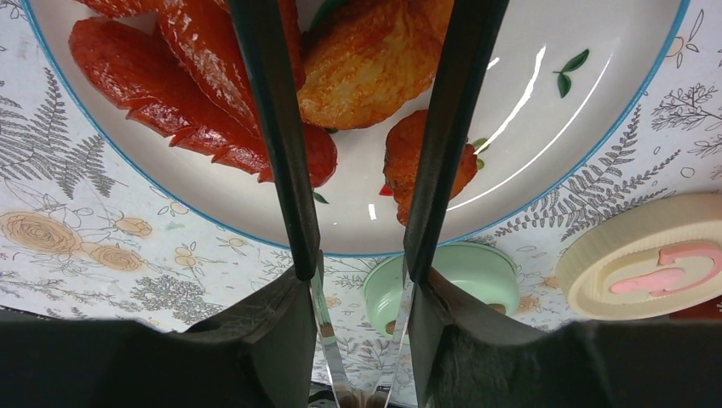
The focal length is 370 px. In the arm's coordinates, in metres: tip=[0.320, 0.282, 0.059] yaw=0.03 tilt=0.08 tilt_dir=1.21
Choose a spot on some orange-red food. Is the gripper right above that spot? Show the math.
Orange-red food: at (126, 61)
Going straight down, the gripper lands at: (360, 181)
Gap right in the picture ≈ -0.069 m
Gap up in the picture ≈ 0.073 m
Picture right, in the arm's axes = (cos(yaw), sin(yaw)) = (cos(0.03), sin(0.03)) = (1.000, 0.030)
Picture up, in the arm's axes = (-sin(yaw), cos(yaw)) = (-0.030, 1.000)
Move = gap right × picture right + gap up × picture up = -0.069 × (1.000, 0.030) + 0.073 × (-0.030, 1.000) = (-0.071, 0.071) m
Goal = tip + move = (0.320, 0.282) + (-0.071, 0.071) = (0.249, 0.353) m
Distance to move = √((-0.071)² + 0.071²) = 0.100 m
Lined up (within 0.02 m)? 0.100 ≥ 0.02, so no
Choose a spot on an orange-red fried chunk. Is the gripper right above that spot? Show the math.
Orange-red fried chunk: at (404, 139)
Going straight down, the gripper lands at: (360, 181)
Gap right in the picture ≈ 0.017 m
Gap up in the picture ≈ 0.041 m
Picture right, in the arm's axes = (cos(yaw), sin(yaw)) = (cos(0.03), sin(0.03)) = (1.000, 0.030)
Picture up, in the arm's axes = (-sin(yaw), cos(yaw)) = (-0.030, 1.000)
Move = gap right × picture right + gap up × picture up = 0.017 × (1.000, 0.030) + 0.041 × (-0.030, 1.000) = (0.016, 0.042) m
Goal = tip + move = (0.320, 0.282) + (0.016, 0.042) = (0.336, 0.324) m
Distance to move = √(0.016² + 0.042²) = 0.045 m
Lined up (within 0.02 m)? 0.045 ≥ 0.02, so no
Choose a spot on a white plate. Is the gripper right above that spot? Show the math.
White plate: at (547, 129)
Going straight down, the gripper lands at: (360, 181)
Gap right in the picture ≈ 0.081 m
Gap up in the picture ≈ 0.030 m
Picture right, in the arm's axes = (cos(yaw), sin(yaw)) = (cos(0.03), sin(0.03)) = (1.000, 0.030)
Picture up, in the arm's axes = (-sin(yaw), cos(yaw)) = (-0.030, 1.000)
Move = gap right × picture right + gap up × picture up = 0.081 × (1.000, 0.030) + 0.030 × (-0.030, 1.000) = (0.080, 0.032) m
Goal = tip + move = (0.320, 0.282) + (0.080, 0.032) = (0.400, 0.314) m
Distance to move = √(0.080² + 0.032²) = 0.086 m
Lined up (within 0.02 m)? 0.086 ≥ 0.02, so no
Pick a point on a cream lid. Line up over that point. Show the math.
Cream lid: at (638, 271)
Going straight down, the gripper lands at: (360, 181)
Gap right in the picture ≈ 0.173 m
Gap up in the picture ≈ -0.074 m
Picture right, in the arm's axes = (cos(yaw), sin(yaw)) = (cos(0.03), sin(0.03)) = (1.000, 0.030)
Picture up, in the arm's axes = (-sin(yaw), cos(yaw)) = (-0.030, 1.000)
Move = gap right × picture right + gap up × picture up = 0.173 × (1.000, 0.030) + (-0.074) × (-0.030, 1.000) = (0.175, -0.069) m
Goal = tip + move = (0.320, 0.282) + (0.175, -0.069) = (0.495, 0.213) m
Distance to move = √(0.175² + (-0.069)²) = 0.188 m
Lined up before moving (within 0.02 m)? 0.188 ≥ 0.02, so no
